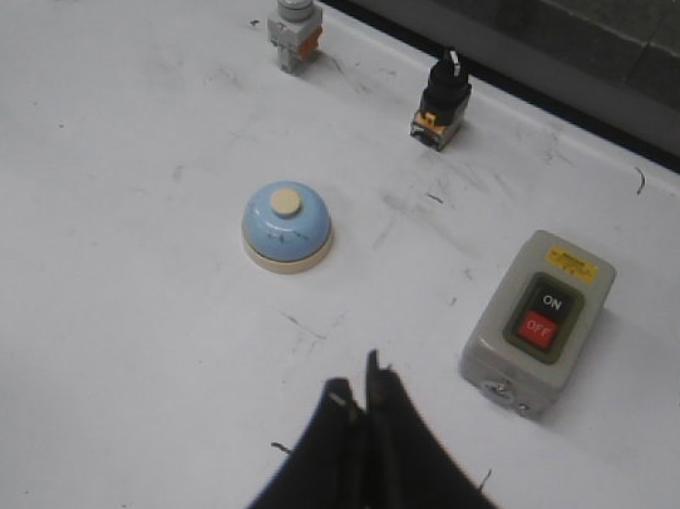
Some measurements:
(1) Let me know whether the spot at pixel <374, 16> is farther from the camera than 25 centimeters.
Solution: Yes.
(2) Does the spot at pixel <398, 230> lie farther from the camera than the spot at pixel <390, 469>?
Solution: Yes.
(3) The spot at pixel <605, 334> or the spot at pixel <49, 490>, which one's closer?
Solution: spot at pixel <49, 490>
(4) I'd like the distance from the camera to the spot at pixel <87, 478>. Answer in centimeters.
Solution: 34.4
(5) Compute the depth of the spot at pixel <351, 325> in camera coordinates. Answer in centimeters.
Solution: 40.1
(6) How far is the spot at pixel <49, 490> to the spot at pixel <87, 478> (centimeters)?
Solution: 1.9
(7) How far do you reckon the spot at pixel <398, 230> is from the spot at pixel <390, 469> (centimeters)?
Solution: 36.7
